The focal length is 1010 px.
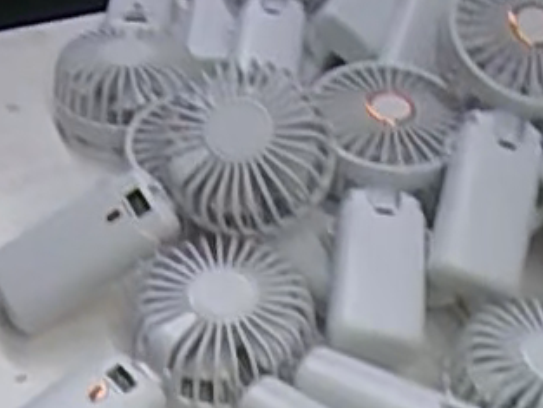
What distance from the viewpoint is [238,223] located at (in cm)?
49.8

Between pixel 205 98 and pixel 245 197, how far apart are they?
0.174 ft

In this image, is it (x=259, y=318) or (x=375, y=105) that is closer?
(x=259, y=318)

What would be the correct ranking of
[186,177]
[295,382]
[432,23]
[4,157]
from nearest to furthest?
1. [295,382]
2. [186,177]
3. [432,23]
4. [4,157]

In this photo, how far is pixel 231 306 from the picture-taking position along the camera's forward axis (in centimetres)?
46.1

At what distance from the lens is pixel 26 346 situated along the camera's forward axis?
1.614ft

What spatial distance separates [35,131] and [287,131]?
204 millimetres

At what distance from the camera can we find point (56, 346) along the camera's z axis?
0.487m

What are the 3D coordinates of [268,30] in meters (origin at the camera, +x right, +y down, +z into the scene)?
(-0.002, -0.112, 0.648)

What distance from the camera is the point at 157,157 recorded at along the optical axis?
50.7 cm

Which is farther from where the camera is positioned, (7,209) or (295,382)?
(7,209)

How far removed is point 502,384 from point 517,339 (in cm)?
2.5

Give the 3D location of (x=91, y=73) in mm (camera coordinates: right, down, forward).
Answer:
(-109, -79, 607)

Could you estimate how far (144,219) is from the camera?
492mm

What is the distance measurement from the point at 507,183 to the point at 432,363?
0.109 metres

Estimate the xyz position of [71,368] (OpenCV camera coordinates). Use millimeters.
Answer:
(-91, 75, 462)

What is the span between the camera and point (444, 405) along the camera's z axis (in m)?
0.425

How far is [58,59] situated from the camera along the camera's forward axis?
0.629 meters

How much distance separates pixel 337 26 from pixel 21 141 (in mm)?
210

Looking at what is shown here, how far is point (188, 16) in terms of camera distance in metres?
0.726

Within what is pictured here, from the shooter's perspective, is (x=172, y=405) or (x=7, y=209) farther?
(x=7, y=209)

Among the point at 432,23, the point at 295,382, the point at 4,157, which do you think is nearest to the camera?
the point at 295,382
